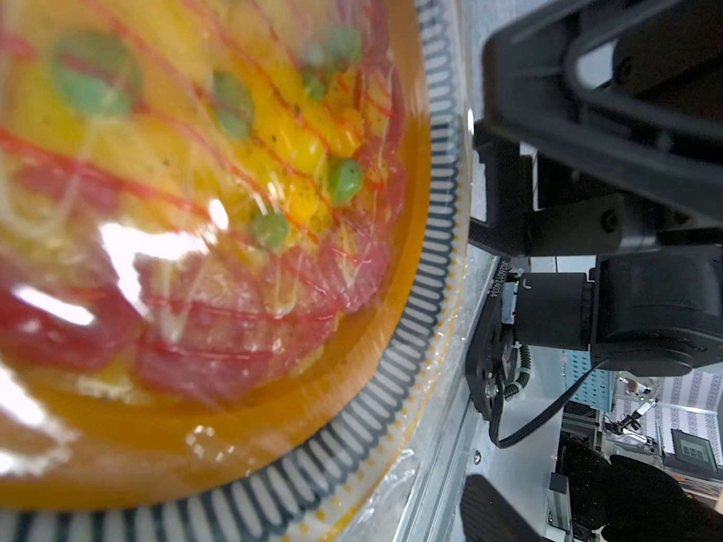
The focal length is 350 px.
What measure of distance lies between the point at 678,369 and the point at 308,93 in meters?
0.29

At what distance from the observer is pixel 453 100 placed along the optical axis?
0.15m

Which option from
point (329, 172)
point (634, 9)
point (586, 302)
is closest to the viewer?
point (634, 9)

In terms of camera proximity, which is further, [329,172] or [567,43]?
[329,172]

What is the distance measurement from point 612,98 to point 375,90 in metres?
0.07

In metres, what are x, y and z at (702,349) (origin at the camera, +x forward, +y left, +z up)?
(0.241, -0.225, -0.049)

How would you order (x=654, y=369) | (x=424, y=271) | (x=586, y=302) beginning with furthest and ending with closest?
(x=586, y=302) → (x=654, y=369) → (x=424, y=271)

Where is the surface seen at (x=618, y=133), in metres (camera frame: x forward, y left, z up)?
(0.070, -0.048, 0.024)

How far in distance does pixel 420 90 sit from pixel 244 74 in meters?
0.09

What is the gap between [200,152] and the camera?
0.06 meters

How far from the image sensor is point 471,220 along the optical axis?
17.1 centimetres

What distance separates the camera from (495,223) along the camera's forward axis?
0.577ft

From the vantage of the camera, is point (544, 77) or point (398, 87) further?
point (398, 87)

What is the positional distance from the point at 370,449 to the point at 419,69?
0.13m

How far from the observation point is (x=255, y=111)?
0.07 m

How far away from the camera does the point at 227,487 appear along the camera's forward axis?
0.243ft

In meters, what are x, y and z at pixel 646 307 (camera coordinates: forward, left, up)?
(0.250, -0.195, -0.024)

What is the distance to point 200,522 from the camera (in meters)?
0.07

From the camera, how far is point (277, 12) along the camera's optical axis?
8.0cm

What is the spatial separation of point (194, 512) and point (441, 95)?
15.5cm

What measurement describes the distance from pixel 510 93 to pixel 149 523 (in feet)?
0.32

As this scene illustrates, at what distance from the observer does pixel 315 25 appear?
0.09 meters

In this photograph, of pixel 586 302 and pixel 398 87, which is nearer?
pixel 398 87
